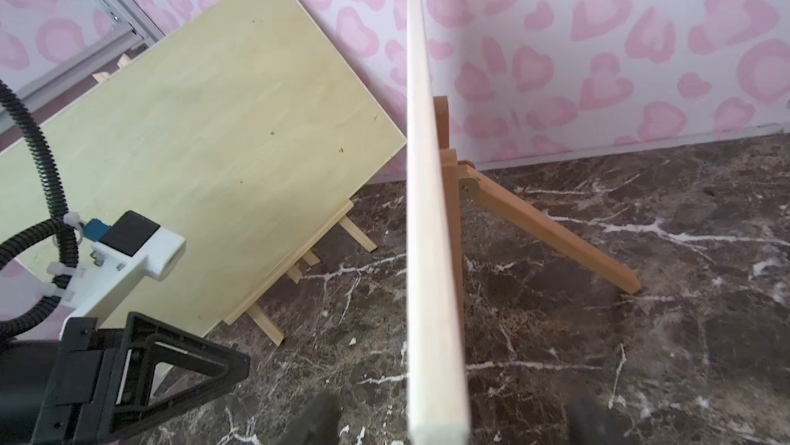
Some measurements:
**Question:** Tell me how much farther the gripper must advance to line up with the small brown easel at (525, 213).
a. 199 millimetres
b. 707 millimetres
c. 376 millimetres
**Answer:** a.

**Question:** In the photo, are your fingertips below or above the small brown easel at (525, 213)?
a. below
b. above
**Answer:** a.

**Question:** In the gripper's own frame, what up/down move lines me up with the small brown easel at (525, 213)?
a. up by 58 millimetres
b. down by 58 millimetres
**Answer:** b.

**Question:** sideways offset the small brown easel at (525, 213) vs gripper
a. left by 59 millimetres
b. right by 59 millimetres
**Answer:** b.

